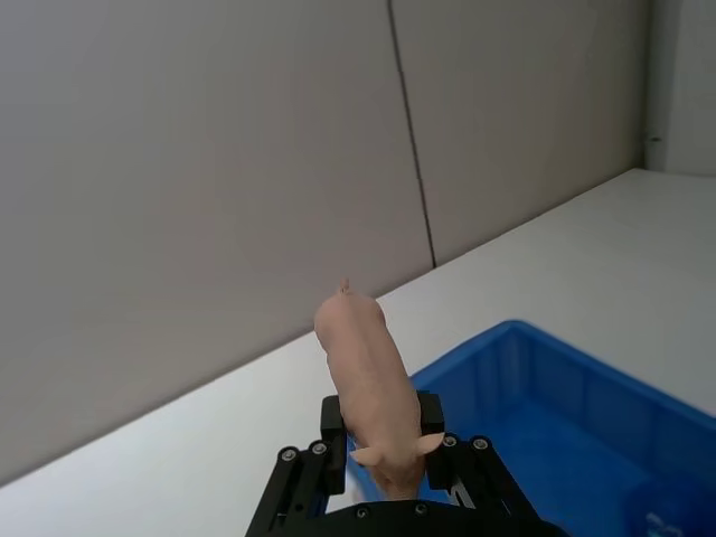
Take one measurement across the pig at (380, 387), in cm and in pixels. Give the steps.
Actual size ~ 2.7 cm
Endpoints: (340, 407), (407, 375)
Size in the image = sqrt((407 - 340)**2 + (407 - 375)**2) = 74 px
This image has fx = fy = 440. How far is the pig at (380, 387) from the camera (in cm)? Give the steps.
Distance from the camera = focal length * actual size / size in the image = 440 * 2.7 / 74 = 16.1 cm
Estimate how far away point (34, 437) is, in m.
0.405
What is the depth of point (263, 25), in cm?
40.4
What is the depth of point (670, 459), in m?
0.261
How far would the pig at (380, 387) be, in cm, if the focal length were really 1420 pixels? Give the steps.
Distance from the camera = focal length * actual size / size in the image = 1420 * 2.7 / 74 = 51.8 cm
